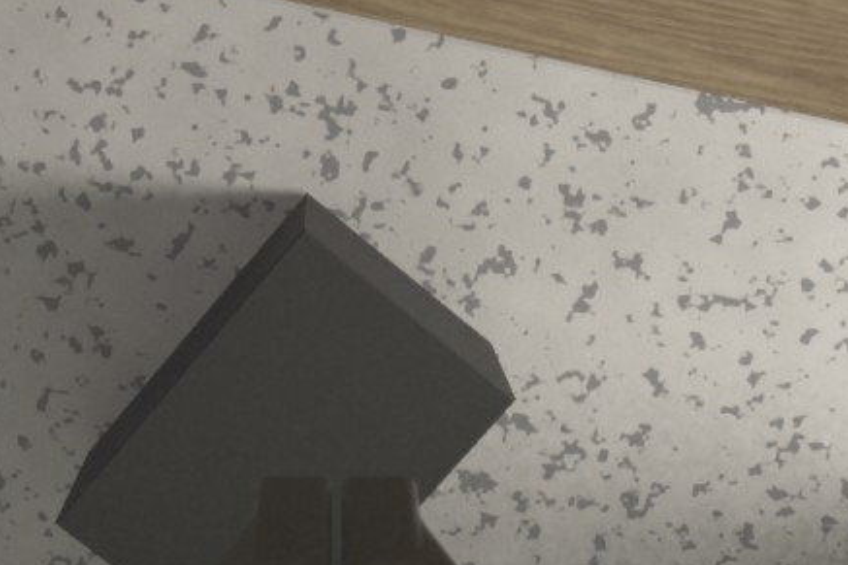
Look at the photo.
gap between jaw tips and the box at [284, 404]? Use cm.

about 30.0 centimeters

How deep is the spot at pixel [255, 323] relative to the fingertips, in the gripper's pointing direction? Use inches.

about 11.1 inches

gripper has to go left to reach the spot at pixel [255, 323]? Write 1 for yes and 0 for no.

1

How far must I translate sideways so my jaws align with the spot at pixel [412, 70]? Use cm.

right: 3.0 centimeters

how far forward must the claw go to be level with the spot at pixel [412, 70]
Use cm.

about 35.6 centimeters

